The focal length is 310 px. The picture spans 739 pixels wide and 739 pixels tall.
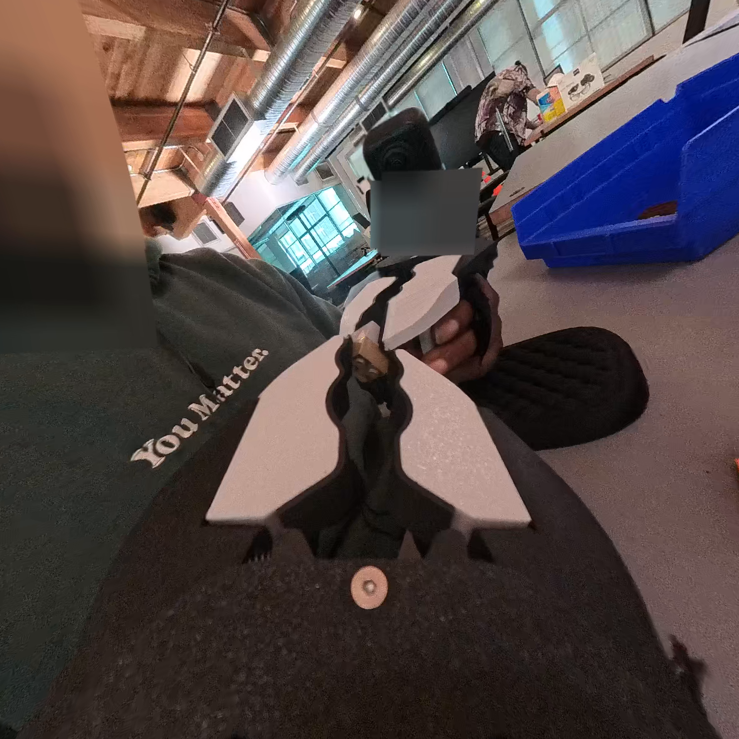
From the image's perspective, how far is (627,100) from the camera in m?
0.89

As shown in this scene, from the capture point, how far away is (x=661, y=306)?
258 mm

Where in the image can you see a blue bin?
(639, 192)

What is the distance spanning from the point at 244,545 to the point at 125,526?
16.5 cm

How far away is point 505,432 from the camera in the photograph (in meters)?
0.08

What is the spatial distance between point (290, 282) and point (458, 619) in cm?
40.4

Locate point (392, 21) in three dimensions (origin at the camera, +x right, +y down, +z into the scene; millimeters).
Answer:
(298, -4455, 3968)

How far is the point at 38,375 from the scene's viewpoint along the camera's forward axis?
194 millimetres

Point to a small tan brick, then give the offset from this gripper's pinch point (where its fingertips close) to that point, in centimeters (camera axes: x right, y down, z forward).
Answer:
(368, 357), offset (0.0, 0.4, -1.2)

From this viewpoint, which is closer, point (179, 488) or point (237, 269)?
point (179, 488)

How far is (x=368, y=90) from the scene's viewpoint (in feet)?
16.18

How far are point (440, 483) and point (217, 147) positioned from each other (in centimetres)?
492.2

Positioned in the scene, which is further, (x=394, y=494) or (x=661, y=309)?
(x=661, y=309)

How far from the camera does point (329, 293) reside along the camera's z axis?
4.80 metres

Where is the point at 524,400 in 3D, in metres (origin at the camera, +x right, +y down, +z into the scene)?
(0.117, 0.024, 0.236)

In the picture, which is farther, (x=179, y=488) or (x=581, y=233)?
(x=581, y=233)

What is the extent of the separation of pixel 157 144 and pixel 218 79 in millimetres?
1071

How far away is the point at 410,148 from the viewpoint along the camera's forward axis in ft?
0.65

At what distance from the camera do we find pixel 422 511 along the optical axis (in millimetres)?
69
